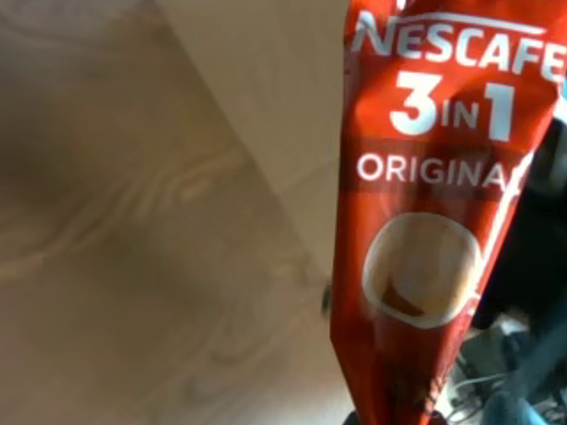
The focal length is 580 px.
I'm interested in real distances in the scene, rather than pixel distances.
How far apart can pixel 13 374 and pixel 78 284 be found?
0.123 meters

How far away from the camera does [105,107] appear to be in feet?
2.656

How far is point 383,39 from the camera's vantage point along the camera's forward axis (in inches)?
3.08

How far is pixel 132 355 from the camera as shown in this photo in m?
0.629

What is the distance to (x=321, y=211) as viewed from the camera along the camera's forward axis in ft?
3.524

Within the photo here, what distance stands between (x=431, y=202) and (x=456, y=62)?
0.019 meters

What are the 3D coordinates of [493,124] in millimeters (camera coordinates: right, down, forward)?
(29, -12, 75)

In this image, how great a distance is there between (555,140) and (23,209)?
0.530m

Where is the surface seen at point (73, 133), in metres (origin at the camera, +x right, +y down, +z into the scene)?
(-0.240, -0.092, 0.732)

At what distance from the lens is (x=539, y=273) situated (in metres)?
0.249

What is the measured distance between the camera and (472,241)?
0.076 meters

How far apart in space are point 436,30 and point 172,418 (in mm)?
617

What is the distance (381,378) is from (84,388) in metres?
0.542

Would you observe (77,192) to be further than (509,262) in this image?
Yes

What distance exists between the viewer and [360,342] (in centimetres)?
7.9

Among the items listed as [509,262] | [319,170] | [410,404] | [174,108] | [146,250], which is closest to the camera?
[410,404]

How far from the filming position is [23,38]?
0.746 metres

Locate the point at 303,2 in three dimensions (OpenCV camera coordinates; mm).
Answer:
(38, -352, 988)

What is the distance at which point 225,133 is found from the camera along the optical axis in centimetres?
105.6

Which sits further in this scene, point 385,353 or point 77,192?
point 77,192

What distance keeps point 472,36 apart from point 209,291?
2.412 ft

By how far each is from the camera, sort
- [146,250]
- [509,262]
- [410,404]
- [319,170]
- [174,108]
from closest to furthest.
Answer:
1. [410,404]
2. [509,262]
3. [146,250]
4. [174,108]
5. [319,170]

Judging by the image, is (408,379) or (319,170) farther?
(319,170)
